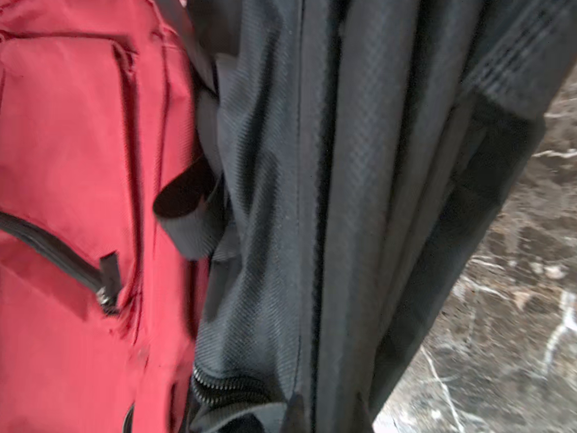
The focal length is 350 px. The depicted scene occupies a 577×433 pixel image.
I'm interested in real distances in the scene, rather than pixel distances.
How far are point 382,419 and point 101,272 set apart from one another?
10.87 inches

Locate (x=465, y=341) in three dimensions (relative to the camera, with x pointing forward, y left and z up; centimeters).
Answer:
(30.7, -16.4, -10.8)

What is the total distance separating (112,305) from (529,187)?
361 mm

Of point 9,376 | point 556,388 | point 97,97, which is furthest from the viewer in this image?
point 9,376

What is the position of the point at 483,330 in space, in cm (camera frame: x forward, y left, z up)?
(30.2, -17.9, -9.7)

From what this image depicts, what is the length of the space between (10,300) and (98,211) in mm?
139

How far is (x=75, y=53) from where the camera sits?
27.5cm

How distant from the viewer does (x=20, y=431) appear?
32.4 centimetres

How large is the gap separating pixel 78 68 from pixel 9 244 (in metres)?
0.165

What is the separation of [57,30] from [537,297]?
1.482ft

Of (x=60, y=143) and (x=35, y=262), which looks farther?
(x=35, y=262)

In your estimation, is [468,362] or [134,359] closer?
[134,359]

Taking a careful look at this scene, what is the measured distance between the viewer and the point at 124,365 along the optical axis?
0.279m

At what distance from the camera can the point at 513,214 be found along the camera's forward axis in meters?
0.298

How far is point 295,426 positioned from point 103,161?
23.9 cm

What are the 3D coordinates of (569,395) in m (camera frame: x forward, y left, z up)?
(0.277, -0.243, -0.144)

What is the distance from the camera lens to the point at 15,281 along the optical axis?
338 millimetres

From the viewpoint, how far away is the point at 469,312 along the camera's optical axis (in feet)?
1.008

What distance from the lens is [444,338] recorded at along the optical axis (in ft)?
1.028

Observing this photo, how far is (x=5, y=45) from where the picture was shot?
1.076 ft

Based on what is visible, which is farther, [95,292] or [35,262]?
[35,262]

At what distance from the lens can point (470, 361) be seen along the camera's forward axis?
305 millimetres

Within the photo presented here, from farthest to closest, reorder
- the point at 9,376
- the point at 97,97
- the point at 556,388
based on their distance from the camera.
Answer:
the point at 9,376
the point at 556,388
the point at 97,97
